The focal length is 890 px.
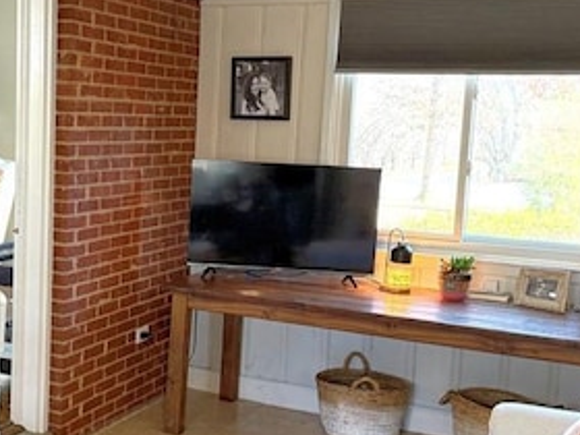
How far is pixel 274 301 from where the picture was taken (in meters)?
4.04

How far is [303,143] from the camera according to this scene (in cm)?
473

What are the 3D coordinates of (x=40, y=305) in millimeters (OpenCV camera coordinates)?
(-1116, 394, 3861)

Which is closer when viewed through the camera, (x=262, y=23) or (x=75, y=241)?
(x=75, y=241)

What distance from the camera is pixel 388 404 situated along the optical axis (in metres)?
4.32

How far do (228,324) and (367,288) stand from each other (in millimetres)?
852

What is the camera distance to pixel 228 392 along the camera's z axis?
4851 millimetres

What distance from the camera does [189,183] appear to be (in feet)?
16.1

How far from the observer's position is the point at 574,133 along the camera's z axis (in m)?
4.33

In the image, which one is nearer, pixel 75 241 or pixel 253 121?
pixel 75 241

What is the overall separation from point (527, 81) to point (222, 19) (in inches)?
62.6

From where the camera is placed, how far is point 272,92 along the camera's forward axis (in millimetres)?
4727

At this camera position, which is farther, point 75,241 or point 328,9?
point 328,9

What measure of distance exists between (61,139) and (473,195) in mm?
2025

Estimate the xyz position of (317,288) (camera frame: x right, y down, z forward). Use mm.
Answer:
(126, 342, 4286)

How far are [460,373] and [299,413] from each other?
87cm

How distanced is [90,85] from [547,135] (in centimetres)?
216

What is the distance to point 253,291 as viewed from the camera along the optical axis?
13.7 ft

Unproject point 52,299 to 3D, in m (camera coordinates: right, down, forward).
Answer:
(-1.06, 0.37, 3.86)

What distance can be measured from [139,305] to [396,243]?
134 centimetres

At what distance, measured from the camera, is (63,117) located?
12.4 ft
